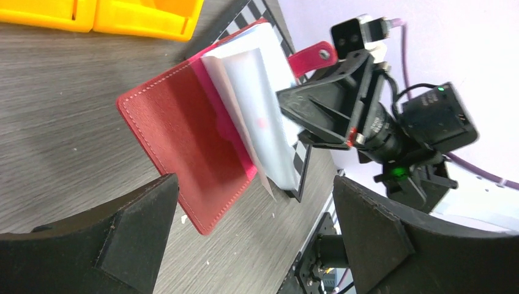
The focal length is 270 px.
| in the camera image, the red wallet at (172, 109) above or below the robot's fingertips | Above |
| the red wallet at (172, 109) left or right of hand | Left |
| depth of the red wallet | 15.6 cm |
